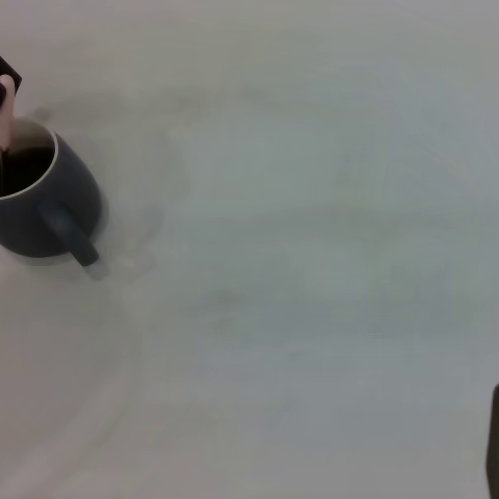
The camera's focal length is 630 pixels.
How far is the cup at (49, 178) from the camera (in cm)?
52.8
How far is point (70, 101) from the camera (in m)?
0.62
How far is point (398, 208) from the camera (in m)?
0.56
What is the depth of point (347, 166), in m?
0.58
